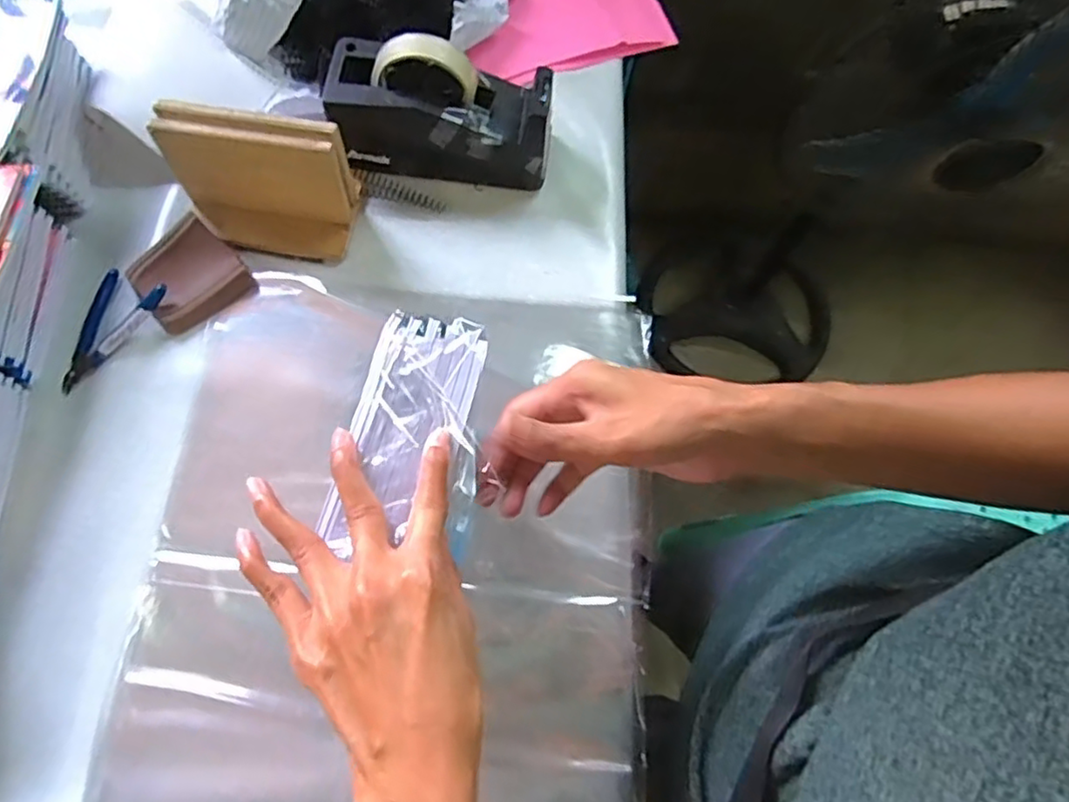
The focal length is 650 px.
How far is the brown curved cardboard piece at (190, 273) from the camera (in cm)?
60.0
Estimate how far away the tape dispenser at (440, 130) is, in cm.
59.5
